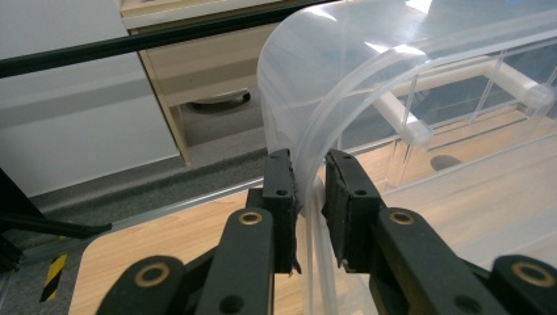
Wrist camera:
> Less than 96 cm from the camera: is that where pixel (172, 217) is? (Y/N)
Y.
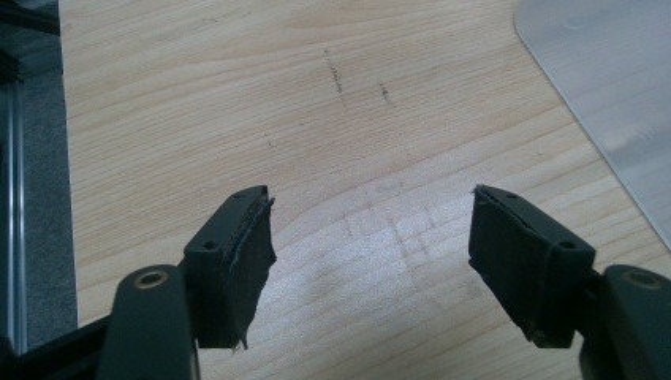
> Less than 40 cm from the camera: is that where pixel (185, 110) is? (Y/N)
Y.
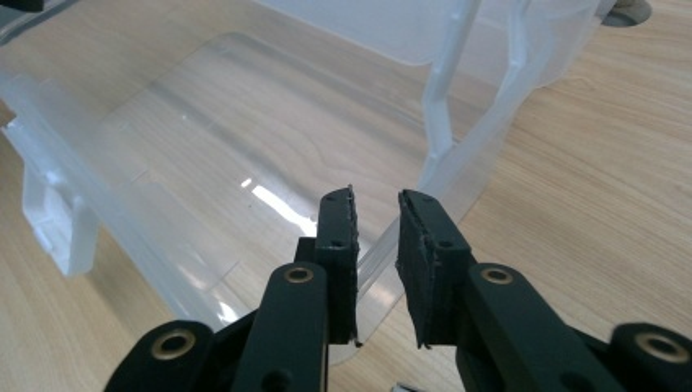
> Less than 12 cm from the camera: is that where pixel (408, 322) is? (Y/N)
N.
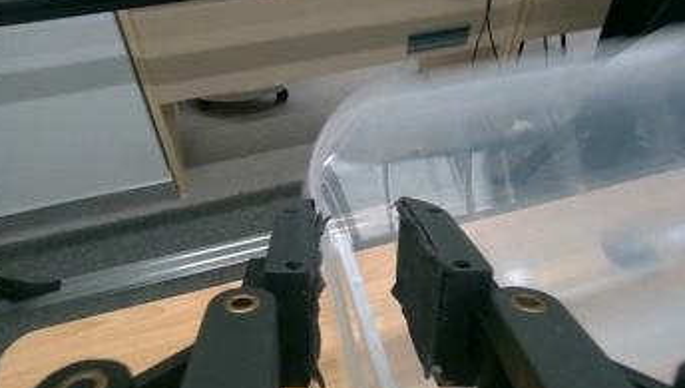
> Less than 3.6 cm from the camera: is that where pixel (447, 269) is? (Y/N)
N.
